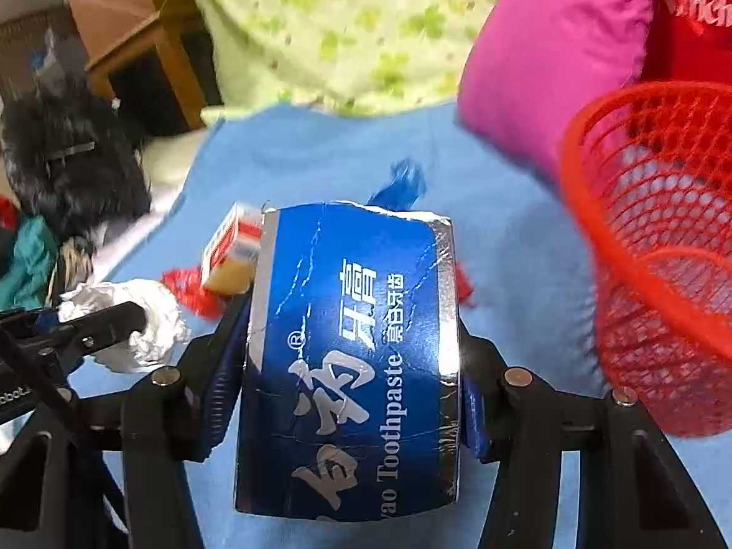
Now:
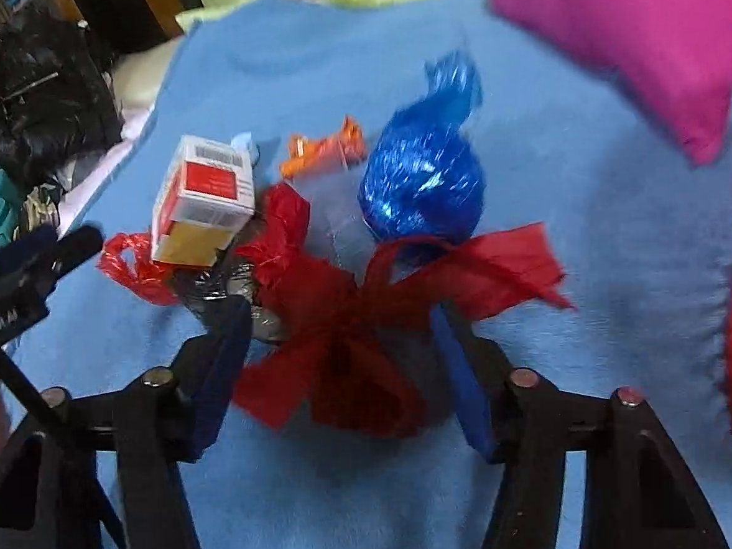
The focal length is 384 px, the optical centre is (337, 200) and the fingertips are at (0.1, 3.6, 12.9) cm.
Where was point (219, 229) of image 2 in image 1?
[254, 264]
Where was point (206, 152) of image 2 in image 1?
[250, 216]
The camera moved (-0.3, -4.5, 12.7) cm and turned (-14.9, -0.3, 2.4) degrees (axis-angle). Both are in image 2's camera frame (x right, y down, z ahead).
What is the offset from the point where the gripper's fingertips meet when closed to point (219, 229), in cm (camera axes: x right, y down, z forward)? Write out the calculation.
Same point in image 1: (254, 264)
Lens distortion: small
With the camera's turn undone = (254, 264) rotated by (14.9, 0.3, -2.4) degrees = (258, 167)
Parallax in y = 167 - 229 = -62 px
Pixels from centre = 167 - 200 = -33 px
Depth = (focal length × move down - pixels from centre × move ahead) / parallax = (384 × (-4.5) - (-33) × 12.7) / (-62) = (-1728 - (-419.1)) / (-62) = -1308.9 / (-62) = 21.1 cm
Right of the camera ≈ -6.7 cm
Down from the camera ≈ 1.6 cm
Offset = (right, down, depth) - fingertips = (-6.7, 1.6, 21.1) - (0.1, 3.6, 12.9) = (-6.8, -2.0, 8.2) cm
Between the fingers? no
